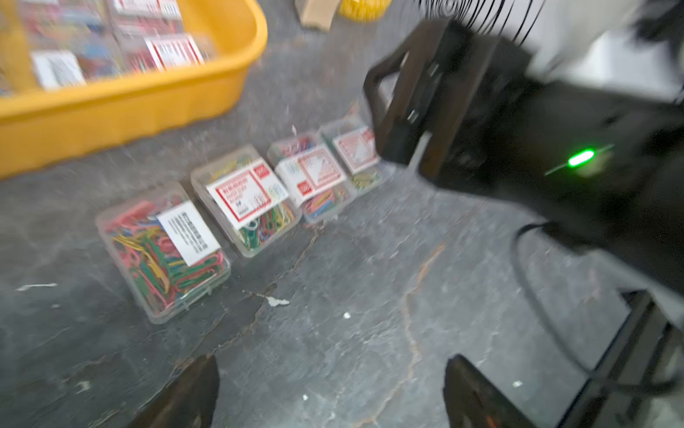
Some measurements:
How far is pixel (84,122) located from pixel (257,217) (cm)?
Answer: approx 11.1 cm
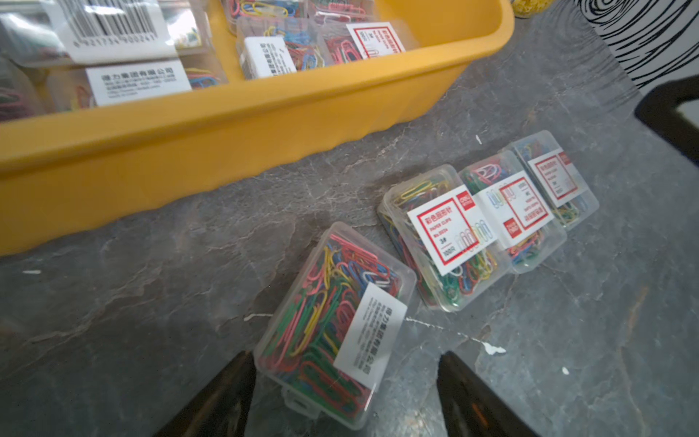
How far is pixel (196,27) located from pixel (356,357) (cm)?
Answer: approx 15.3 cm
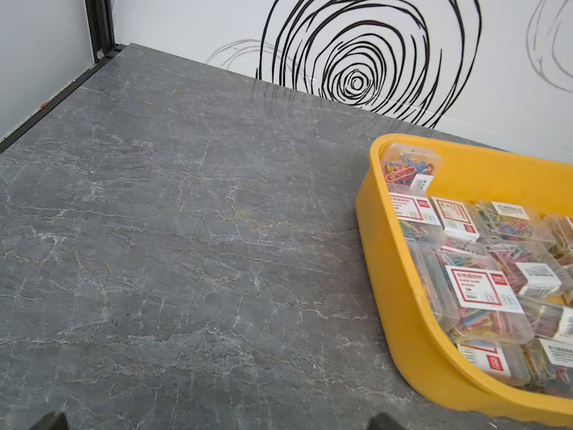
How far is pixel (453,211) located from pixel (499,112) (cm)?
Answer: approx 29.3 cm
